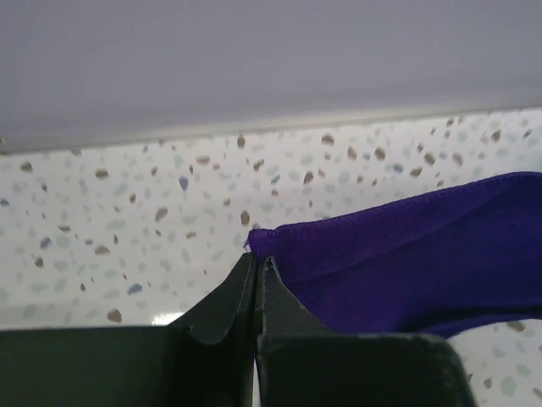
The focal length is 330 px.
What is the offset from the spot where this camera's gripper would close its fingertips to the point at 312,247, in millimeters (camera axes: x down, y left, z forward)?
(-4, -26, 14)

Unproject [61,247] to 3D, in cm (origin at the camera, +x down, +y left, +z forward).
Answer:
(5.5, 28.9, 43.9)

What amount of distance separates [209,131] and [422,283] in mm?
385

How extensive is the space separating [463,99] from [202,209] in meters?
0.429

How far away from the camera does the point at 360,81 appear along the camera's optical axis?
464mm

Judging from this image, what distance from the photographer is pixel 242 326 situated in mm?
75

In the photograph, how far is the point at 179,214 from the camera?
1.480 ft

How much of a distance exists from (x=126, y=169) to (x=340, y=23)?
0.346 meters

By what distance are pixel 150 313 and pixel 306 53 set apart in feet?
1.232

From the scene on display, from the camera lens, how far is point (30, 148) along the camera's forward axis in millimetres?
498

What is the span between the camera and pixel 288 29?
0.374 meters

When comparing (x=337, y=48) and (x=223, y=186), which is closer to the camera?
(x=337, y=48)

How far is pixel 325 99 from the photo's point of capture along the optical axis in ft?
1.620

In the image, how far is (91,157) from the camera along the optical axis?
0.488 meters

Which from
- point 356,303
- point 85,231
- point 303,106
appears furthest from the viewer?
point 303,106

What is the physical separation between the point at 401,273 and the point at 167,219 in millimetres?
337

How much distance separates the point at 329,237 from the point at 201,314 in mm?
97

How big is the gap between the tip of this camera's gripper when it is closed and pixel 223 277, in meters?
0.285

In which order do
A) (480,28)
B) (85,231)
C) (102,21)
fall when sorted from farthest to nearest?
1. (85,231)
2. (480,28)
3. (102,21)

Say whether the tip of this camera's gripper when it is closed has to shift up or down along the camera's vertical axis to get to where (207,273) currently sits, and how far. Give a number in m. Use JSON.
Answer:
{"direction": "down", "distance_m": 0.061}

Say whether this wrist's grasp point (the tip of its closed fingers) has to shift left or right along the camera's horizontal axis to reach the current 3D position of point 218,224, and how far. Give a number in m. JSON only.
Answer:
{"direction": "left", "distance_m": 0.069}

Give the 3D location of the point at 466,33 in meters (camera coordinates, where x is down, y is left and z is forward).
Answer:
(-0.213, -0.234, 0.403)

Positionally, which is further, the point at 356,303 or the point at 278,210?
the point at 278,210

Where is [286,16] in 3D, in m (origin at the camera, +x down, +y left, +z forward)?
(-0.208, -0.011, 0.359)

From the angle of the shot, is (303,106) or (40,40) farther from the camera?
(303,106)

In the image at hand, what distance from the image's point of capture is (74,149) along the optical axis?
1.620 feet

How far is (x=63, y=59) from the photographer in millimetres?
386
